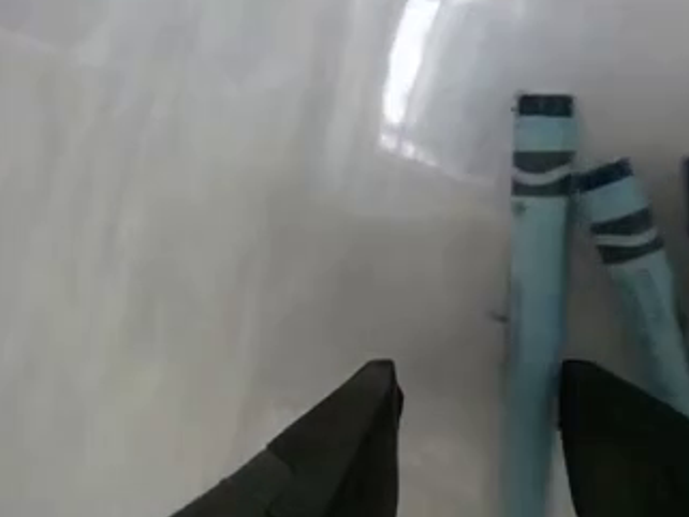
How far does the spot at pixel <531, 490> lie from the point of view of this shot in mm? No need to be exact.
=> ~105 millimetres
How far does the spot at pixel <346, 127> lie from the point of view of this shot in mm? No need to be exact.
=> ~110 millimetres
How far does the spot at pixel <569, 258> lie from the point of view of this shot in mm? No need to be exact.
=> ~101 millimetres
How far does the spot at pixel <451, 329> lie from the point of view of this shot in mm? No need to be exact.
=> ~110 millimetres
